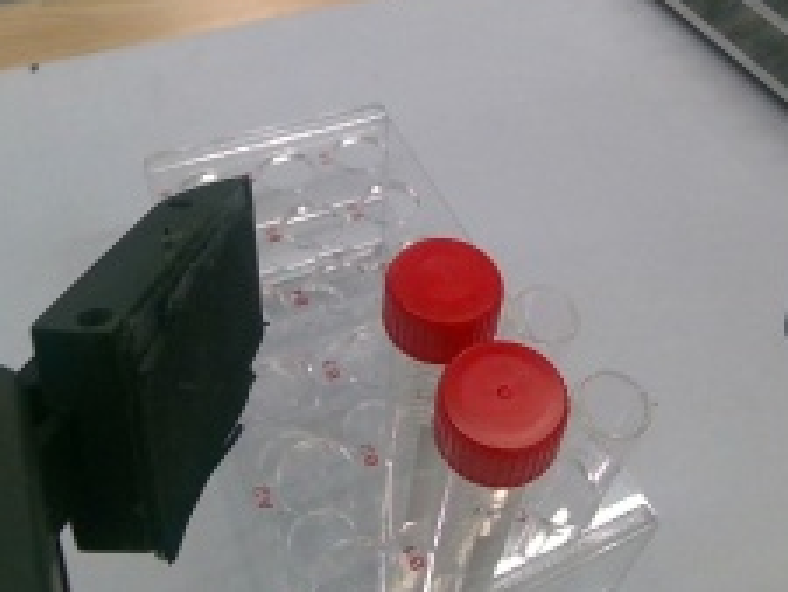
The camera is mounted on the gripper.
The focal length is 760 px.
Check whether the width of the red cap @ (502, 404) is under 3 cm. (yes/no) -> yes
